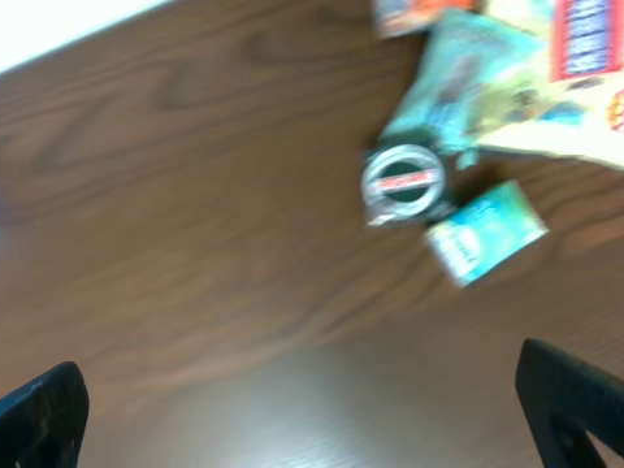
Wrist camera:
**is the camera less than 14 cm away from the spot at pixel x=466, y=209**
no

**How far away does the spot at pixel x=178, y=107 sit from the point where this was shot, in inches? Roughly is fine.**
about 15 in

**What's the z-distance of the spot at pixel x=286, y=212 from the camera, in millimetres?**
about 377 mm

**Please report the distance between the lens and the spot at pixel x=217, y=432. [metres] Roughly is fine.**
about 0.37 m

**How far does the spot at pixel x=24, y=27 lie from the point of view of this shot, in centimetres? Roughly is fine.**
about 36 cm

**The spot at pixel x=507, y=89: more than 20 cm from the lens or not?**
yes

